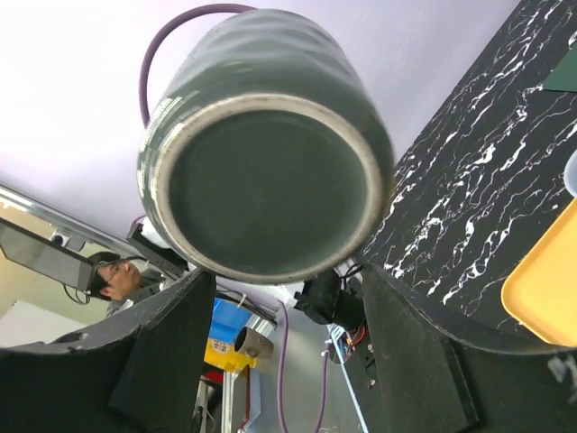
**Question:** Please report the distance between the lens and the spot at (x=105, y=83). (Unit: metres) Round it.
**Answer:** 0.72 m.

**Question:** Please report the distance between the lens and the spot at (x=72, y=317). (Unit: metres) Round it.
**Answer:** 2.45 m.

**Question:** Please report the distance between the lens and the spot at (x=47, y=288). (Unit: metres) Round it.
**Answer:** 2.36 m.

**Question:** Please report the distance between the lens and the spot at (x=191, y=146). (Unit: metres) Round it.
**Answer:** 0.09 m.

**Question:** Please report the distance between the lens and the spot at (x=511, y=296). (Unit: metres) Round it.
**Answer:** 0.43 m.

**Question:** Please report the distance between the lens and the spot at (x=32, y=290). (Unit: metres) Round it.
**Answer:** 2.35 m.

